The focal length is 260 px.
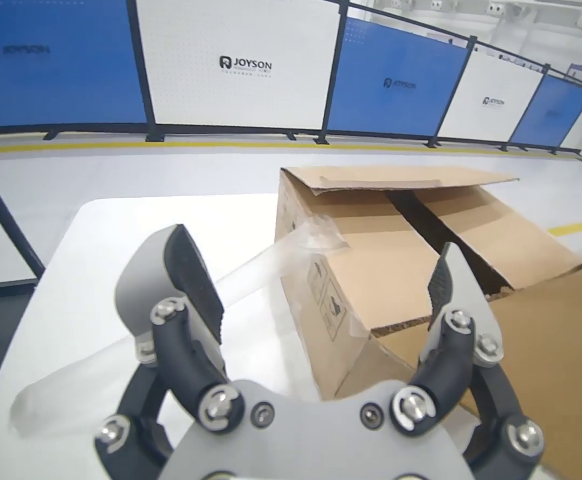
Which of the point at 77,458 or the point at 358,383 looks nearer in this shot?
the point at 358,383

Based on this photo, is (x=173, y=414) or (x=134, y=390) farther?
(x=173, y=414)

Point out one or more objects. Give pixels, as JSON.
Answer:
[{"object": "translucent tape strip", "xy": [256, 271]}]

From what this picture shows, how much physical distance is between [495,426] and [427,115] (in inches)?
142.15

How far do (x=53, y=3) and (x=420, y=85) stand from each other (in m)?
3.119

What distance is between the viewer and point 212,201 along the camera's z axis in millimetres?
538

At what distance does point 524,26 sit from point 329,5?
4.901m

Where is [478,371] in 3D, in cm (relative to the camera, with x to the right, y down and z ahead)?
(5.8, 4.2, 7.4)

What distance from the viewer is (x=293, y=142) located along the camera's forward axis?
264.6 centimetres

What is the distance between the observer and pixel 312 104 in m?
2.468

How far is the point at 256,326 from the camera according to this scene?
0.343m

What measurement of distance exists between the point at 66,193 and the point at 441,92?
11.738 ft

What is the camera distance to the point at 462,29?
4.516 metres

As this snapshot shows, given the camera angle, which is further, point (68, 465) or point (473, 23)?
point (473, 23)

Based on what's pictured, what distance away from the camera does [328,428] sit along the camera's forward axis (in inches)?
2.18

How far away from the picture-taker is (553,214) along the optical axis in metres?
2.102

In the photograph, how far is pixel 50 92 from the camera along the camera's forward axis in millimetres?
1857

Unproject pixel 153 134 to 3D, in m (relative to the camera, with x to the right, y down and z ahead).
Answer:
(-1.166, -0.899, 2.239)
